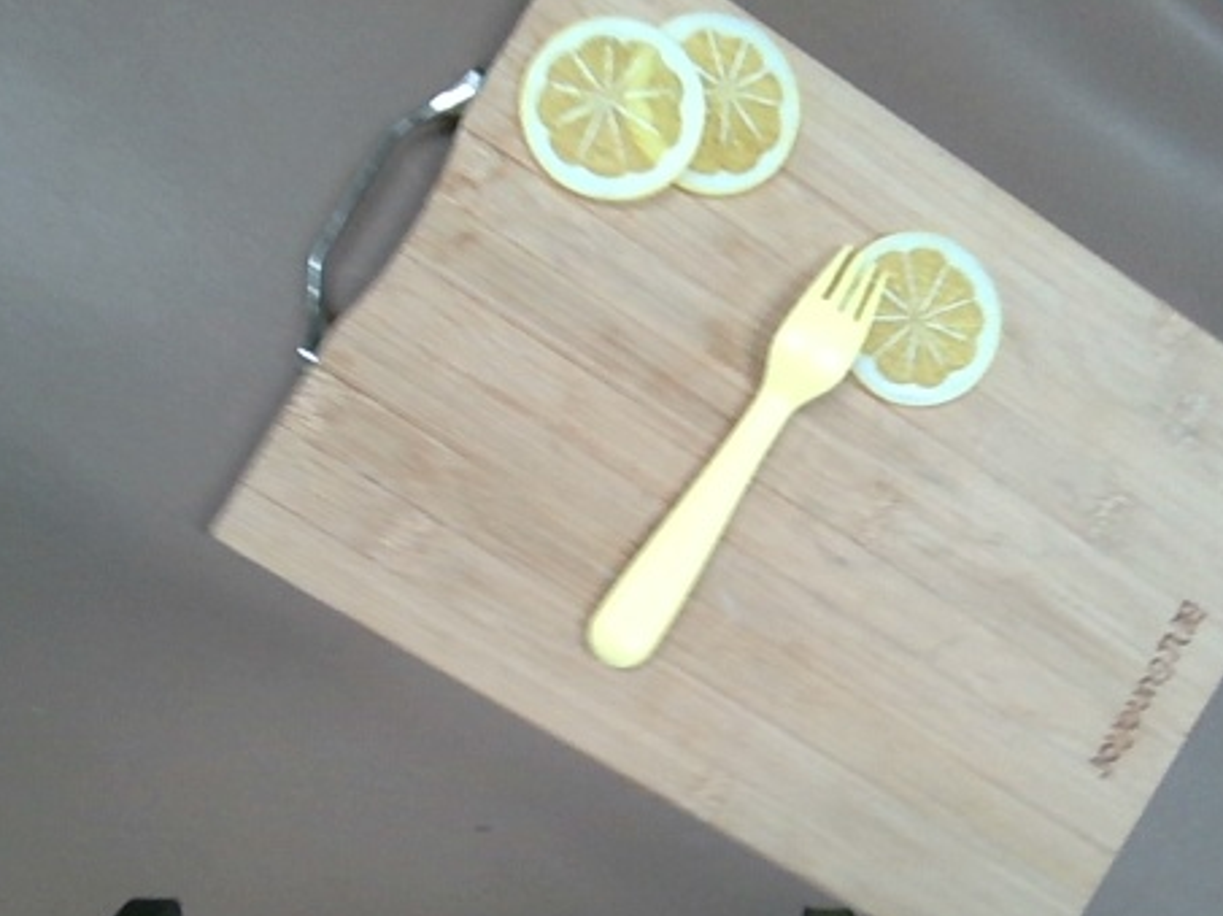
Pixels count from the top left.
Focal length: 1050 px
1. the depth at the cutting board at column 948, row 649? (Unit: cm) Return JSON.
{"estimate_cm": 36.2}
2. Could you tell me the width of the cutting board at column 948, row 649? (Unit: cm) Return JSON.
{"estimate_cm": 32.3}
